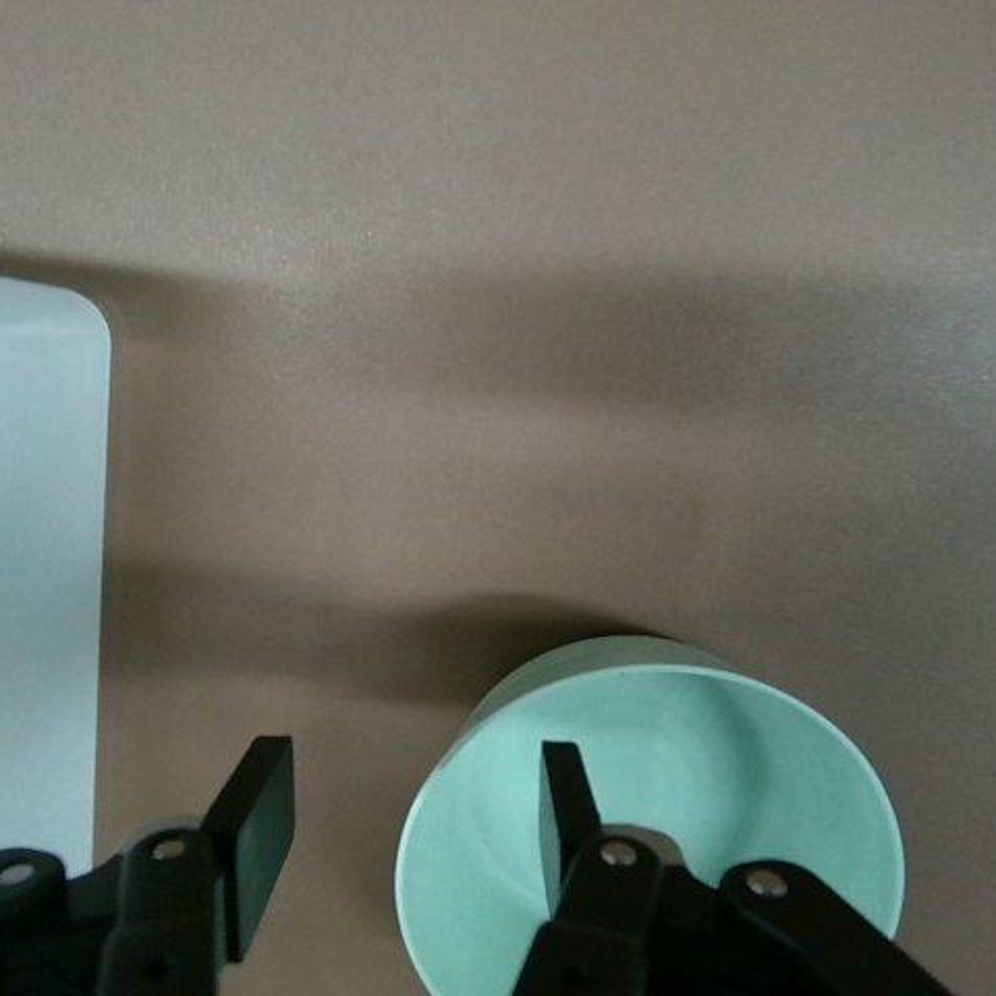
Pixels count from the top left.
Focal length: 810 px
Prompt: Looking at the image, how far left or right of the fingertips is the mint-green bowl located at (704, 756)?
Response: For the mint-green bowl located at (704, 756): 0.078 meters to the right.

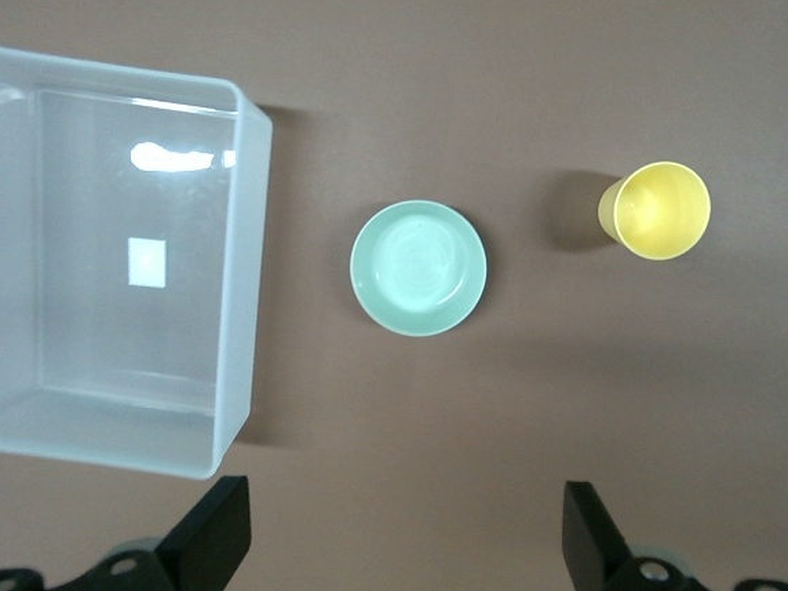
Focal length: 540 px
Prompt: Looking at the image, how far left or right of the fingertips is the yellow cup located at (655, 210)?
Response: For the yellow cup located at (655, 210): 0.208 meters to the right.

